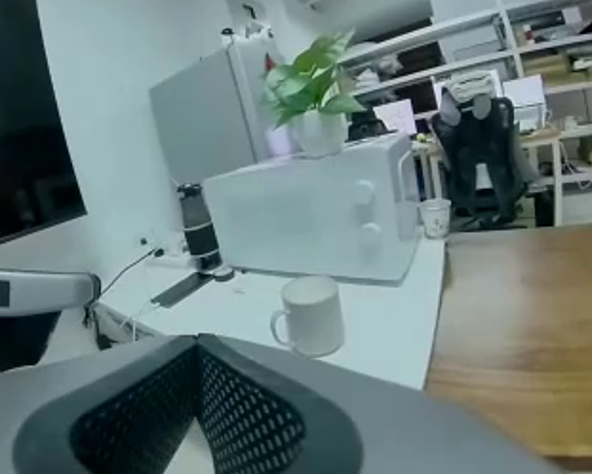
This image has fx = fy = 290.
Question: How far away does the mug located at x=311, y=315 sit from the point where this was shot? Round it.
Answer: Approximately 40 cm.

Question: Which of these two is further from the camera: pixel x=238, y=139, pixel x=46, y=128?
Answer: My answer is pixel x=238, y=139.

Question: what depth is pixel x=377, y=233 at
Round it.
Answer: Looks like 52 cm.

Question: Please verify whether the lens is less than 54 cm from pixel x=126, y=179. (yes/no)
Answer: No.

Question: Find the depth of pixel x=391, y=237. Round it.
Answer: Somewhere near 52 cm.

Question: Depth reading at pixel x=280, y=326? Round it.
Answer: I'd estimate 50 cm.

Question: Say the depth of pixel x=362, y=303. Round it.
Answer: Depth: 53 cm.

